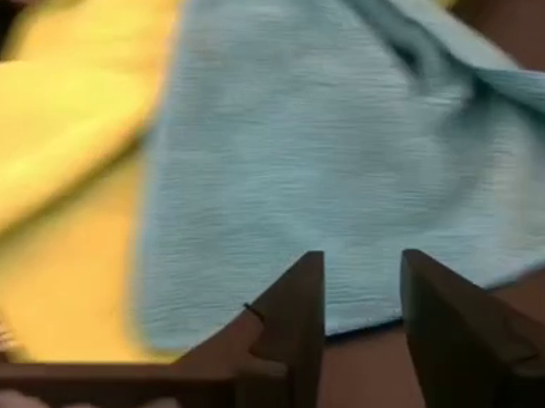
Input: camera to the turquoise towel seen at <358, 147> distance pls
Output: 219 millimetres
Input: how far away is the surface at <121, 45> from the camera in this shot
Output: 259 millimetres
Input: Please tell me whether the surface at <200, 16> or the surface at <47, 346> is farther from the camera.
Output: the surface at <200, 16>
Input: The surface at <259, 389> is less than 100 millimetres from camera, true?
Output: yes
Input: I want to know how far the surface at <395, 69> is from the camera.
Output: 239 millimetres
